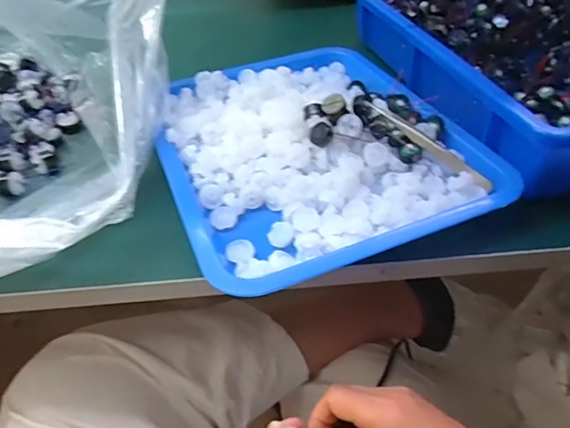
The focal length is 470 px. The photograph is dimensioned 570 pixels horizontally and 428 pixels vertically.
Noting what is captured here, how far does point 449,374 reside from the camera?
688 millimetres

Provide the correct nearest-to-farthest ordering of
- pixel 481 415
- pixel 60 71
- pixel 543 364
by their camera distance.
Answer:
pixel 60 71 → pixel 543 364 → pixel 481 415

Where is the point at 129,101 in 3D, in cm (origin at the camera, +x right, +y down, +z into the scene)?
(-13.1, -9.6, 40.3)

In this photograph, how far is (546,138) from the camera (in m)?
0.340

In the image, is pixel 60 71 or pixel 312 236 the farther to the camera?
pixel 60 71

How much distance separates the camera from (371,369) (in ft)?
1.701

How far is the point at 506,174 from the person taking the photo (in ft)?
1.207

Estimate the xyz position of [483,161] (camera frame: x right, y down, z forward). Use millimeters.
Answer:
(166, -44, 387)

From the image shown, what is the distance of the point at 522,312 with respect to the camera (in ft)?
2.206

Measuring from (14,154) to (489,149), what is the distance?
0.443 meters

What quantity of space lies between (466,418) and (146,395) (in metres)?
0.476

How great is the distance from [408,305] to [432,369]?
0.196 meters

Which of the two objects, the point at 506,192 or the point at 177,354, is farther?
the point at 177,354

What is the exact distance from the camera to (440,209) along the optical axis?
14.26 inches

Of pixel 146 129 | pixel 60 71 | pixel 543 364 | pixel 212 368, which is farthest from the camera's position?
pixel 543 364

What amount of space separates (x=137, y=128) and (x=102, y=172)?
5.6cm

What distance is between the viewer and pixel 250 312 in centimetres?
51.8

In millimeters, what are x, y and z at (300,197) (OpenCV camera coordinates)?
(13, -14, 385)

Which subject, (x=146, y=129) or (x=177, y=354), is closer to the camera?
(x=146, y=129)

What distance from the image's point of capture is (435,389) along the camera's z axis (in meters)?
0.697

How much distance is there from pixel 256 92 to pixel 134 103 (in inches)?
4.88

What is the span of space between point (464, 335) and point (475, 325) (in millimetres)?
22

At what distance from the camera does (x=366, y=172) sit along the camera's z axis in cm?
40.5
